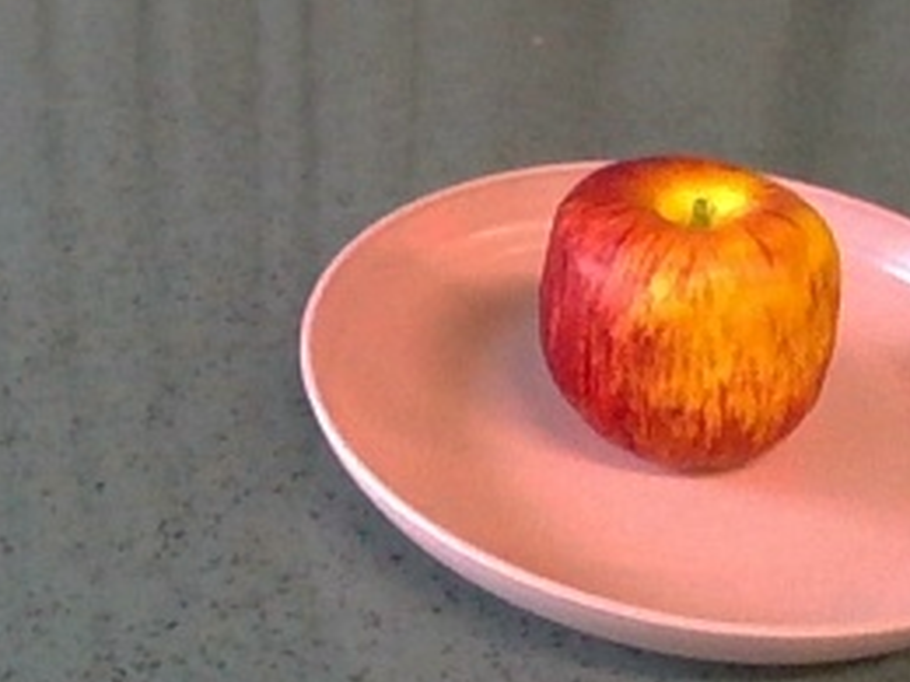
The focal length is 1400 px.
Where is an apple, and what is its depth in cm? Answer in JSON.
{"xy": [687, 302], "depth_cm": 30.5}
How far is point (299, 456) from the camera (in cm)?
34.9
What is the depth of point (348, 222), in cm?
45.9
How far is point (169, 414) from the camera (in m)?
0.366
